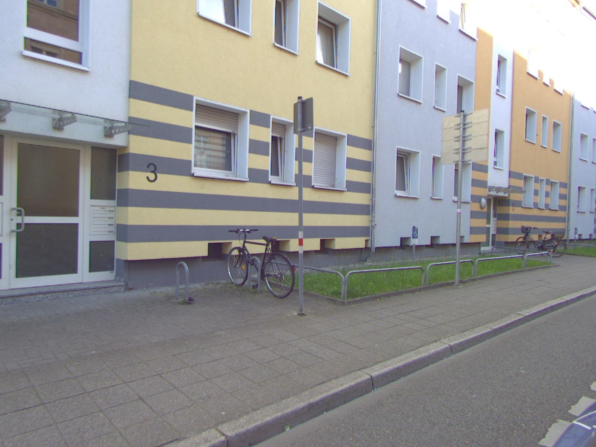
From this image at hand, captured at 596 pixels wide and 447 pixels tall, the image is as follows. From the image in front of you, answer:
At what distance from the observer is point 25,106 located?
521 cm

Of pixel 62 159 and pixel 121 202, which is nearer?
pixel 121 202

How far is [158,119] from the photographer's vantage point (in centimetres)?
659

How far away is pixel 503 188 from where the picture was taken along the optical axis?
16730 millimetres

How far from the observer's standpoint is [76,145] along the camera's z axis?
608cm

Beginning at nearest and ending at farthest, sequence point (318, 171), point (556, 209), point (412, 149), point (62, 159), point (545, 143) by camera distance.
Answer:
point (62, 159) → point (318, 171) → point (412, 149) → point (545, 143) → point (556, 209)

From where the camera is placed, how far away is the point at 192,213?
7.17m

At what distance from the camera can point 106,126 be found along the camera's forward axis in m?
6.03

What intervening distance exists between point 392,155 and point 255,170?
504 centimetres

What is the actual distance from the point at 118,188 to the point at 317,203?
4.58m

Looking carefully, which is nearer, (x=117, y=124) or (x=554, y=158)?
(x=117, y=124)

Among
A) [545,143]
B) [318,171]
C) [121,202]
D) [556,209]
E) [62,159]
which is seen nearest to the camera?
[121,202]

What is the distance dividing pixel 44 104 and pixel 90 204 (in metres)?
1.58

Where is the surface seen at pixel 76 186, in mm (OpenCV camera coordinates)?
(-3440, -555, 6060)

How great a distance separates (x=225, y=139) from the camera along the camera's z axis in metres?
8.35

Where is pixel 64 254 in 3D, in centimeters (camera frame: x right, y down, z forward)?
(-357, 46, 594)

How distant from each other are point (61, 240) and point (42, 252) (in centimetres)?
30

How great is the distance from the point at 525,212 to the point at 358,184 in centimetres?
1119

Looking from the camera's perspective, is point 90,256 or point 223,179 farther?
point 223,179

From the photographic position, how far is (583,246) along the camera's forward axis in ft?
71.4

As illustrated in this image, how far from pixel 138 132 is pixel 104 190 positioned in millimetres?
1085

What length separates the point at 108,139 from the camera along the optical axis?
19.9 ft

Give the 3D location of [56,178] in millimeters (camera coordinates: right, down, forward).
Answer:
(-4767, -862, 7658)
